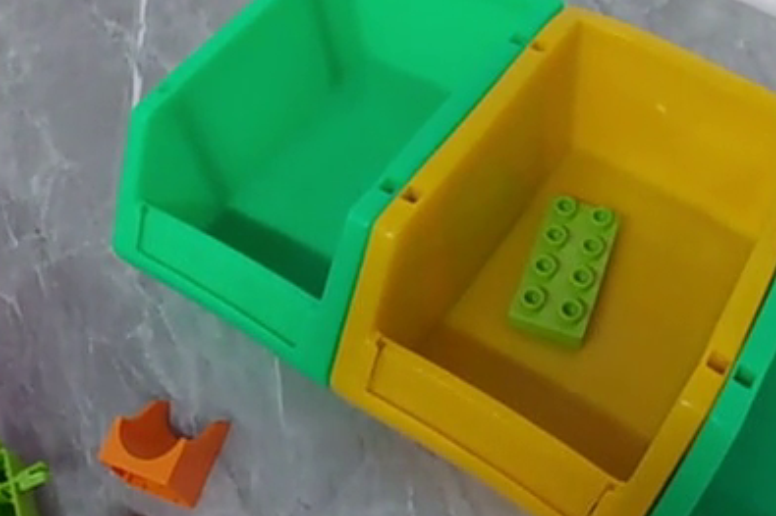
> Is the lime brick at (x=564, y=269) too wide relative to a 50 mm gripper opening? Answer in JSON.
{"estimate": false}
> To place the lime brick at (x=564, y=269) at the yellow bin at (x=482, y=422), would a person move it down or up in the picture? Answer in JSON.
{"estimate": "down"}
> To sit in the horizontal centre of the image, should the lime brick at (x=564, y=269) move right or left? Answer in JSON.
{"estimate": "left"}
